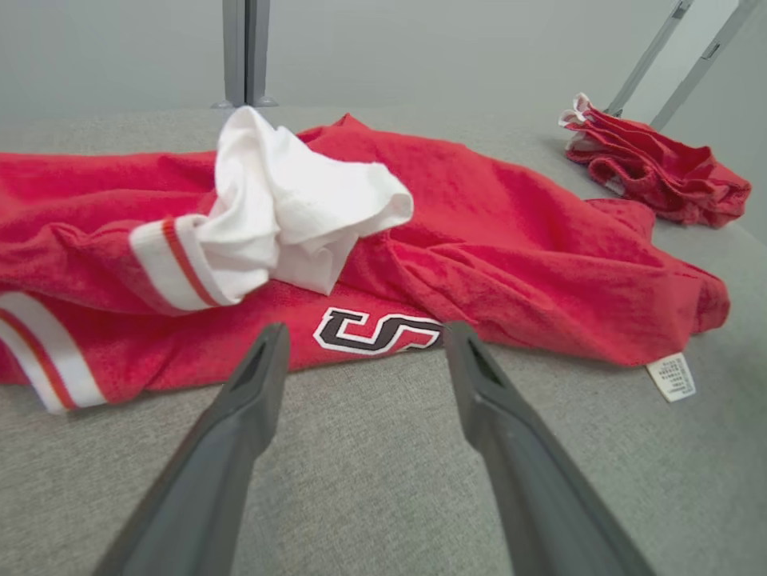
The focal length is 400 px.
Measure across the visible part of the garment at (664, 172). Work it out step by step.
Actual size ~ 17.7 cm
Edge pixels: (575, 135), (744, 207)
Size in pixels = sqrt((744 - 575)**2 + (207 - 135)**2) = 184 px
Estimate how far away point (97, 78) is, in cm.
46.5
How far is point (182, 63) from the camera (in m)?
0.507
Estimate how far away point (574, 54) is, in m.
0.881
